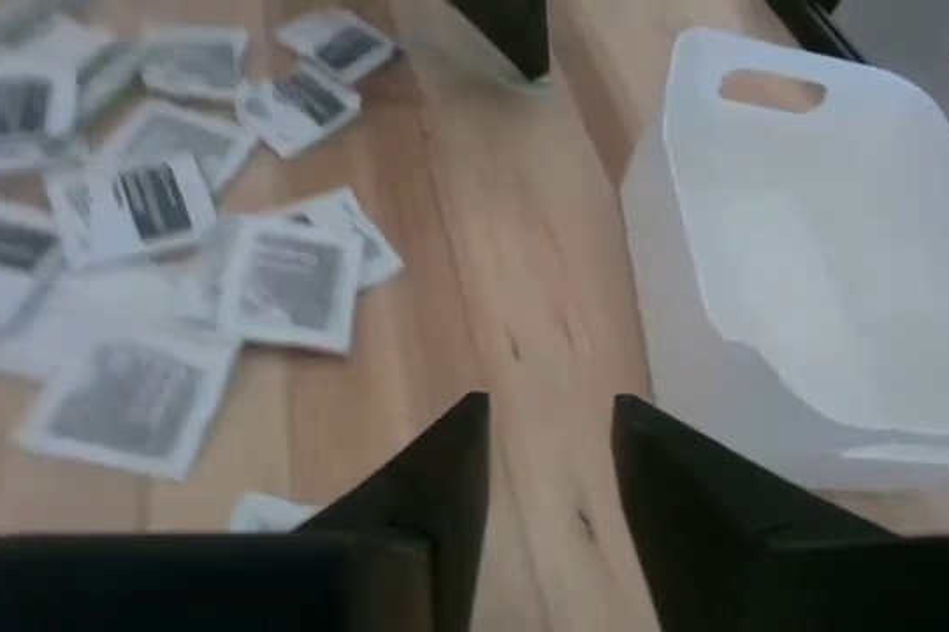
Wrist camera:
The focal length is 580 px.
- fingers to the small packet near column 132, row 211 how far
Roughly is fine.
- 21 cm.
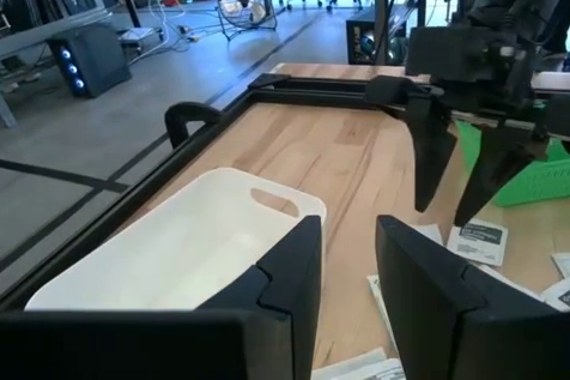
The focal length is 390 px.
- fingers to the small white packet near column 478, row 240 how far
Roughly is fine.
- 31 cm.
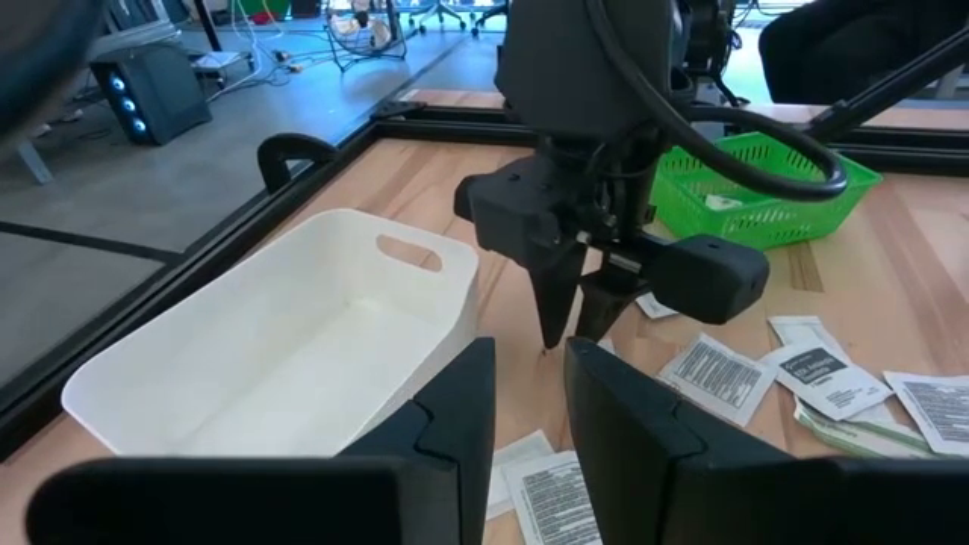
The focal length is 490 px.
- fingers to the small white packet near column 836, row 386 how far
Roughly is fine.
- 29 cm.
